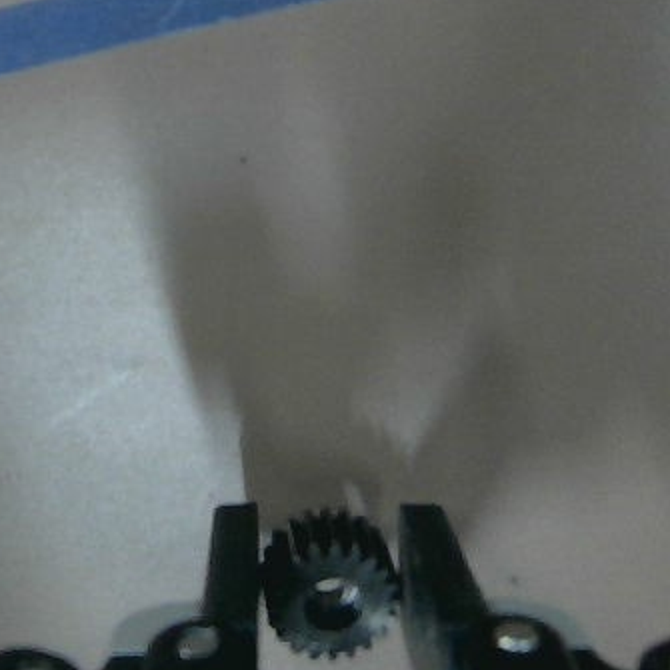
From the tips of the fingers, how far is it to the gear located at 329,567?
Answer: 0.016 m
